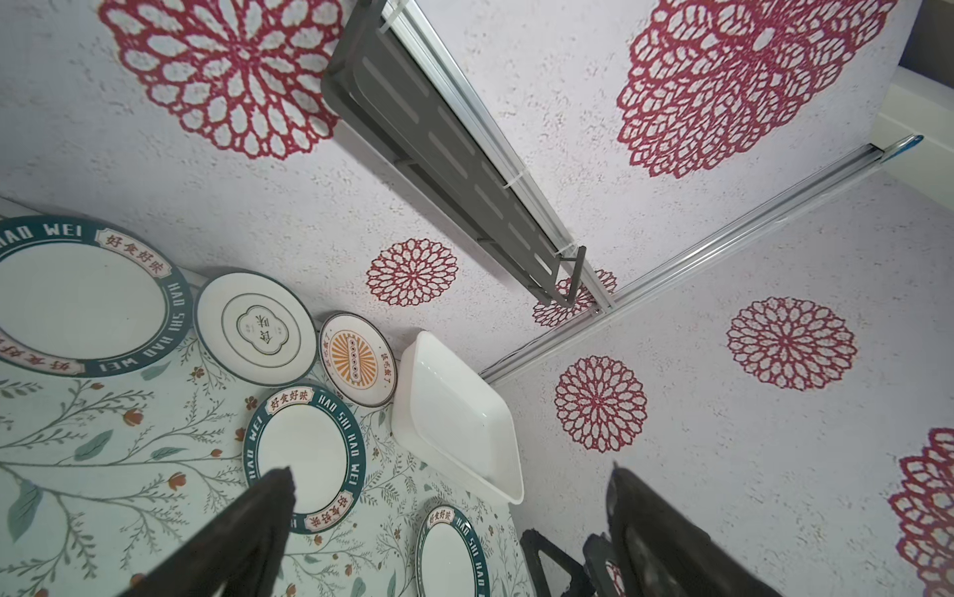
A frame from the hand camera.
- Tell me how far into the scene the green-rimmed plate at (303,434) sits, measured from the camera.
Options: 0.470 m | 0.667 m
- 0.470 m
- What's the lateral misalignment of the green-rimmed plate at (303,434) relative to the jaws?
Options: 0.200 m to the left | 0.200 m to the right
- 0.200 m to the left
